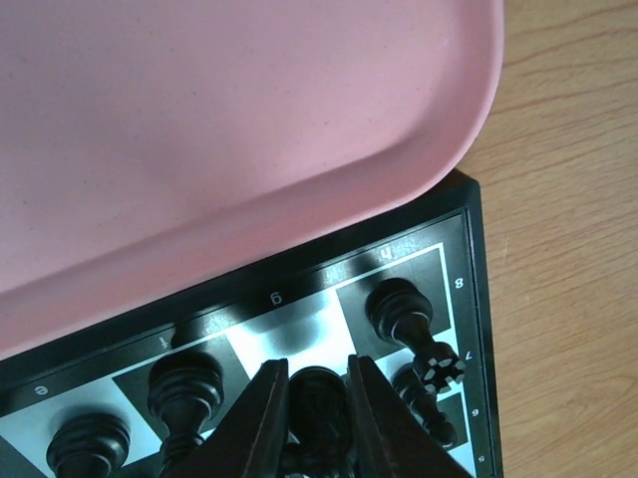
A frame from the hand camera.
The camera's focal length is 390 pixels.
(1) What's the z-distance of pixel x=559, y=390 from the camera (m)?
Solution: The depth is 0.184 metres.
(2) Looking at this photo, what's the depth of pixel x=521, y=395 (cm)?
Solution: Somewhere near 17.8 centimetres.
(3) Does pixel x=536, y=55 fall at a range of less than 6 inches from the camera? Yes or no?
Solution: yes
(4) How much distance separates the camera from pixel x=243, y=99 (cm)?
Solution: Approximately 9.3 centimetres.
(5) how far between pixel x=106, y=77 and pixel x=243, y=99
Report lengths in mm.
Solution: I get 30 millimetres.
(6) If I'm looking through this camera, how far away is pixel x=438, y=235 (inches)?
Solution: Close to 4.2 inches.
